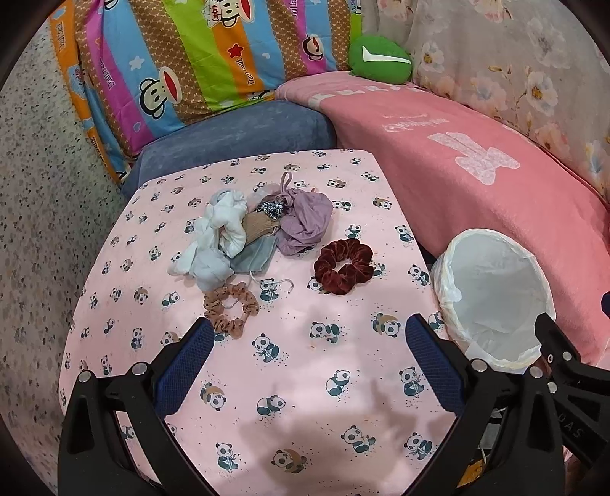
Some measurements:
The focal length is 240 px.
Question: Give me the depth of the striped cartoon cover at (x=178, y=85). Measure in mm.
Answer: ~662 millimetres

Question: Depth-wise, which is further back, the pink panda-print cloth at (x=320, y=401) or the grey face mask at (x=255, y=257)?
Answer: The grey face mask

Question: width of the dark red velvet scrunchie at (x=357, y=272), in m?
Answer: ~0.086 metres

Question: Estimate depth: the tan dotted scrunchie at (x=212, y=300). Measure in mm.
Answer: ~292 millimetres

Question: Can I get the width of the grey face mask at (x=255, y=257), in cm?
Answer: ~7.2 centimetres

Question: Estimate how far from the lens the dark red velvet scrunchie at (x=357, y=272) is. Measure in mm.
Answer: ~297 millimetres

